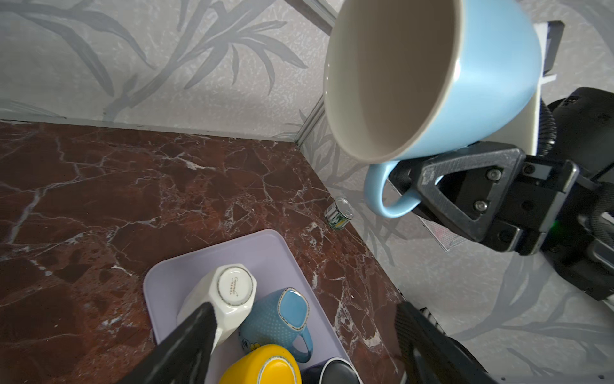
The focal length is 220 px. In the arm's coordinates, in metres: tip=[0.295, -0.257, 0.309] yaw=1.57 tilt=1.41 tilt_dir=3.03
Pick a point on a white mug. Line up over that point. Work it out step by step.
White mug: at (227, 287)
Going straight down, the gripper lands: below the image
Offset right in the image ~ 0.009 m
Offset up in the image ~ 0.100 m
Image right, in the arm's axes = (cos(yaw), sin(yaw)) = (cos(1.57), sin(1.57)) = (0.001, 1.000)
Image up, in the arm's axes = (-sin(yaw), cos(yaw)) = (-1.000, 0.001)
Move = offset right * image right + offset up * image up = 0.009 * (0.001, 1.000) + 0.100 * (-1.000, 0.001) = (-0.100, 0.009) m
New position = tip + move = (0.295, -0.257) + (-0.100, 0.009) = (0.195, -0.248) m
Length of the move = sqrt((-0.100)**2 + 0.009**2) = 0.100 m
Lined up before moving (within 0.02 m)? 0.100 >= 0.02, so no
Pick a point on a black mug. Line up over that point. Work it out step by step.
Black mug: at (333, 371)
Going straight down, the gripper lands: below the image
Offset right in the image ~ 0.180 m
Offset up in the image ~ 0.045 m
Image right, in the arm's axes = (cos(yaw), sin(yaw)) = (cos(1.57), sin(1.57)) = (0.001, 1.000)
Image up, in the arm's axes = (-sin(yaw), cos(yaw)) = (-1.000, 0.001)
Move = offset right * image right + offset up * image up = 0.180 * (0.001, 1.000) + 0.045 * (-1.000, 0.001) = (-0.045, 0.180) m
New position = tip + move = (0.295, -0.257) + (-0.045, 0.180) = (0.250, -0.077) m
Length of the move = sqrt((-0.045)**2 + 0.180**2) = 0.186 m
Lined up before moving (within 0.02 m)? 0.186 >= 0.02, so no
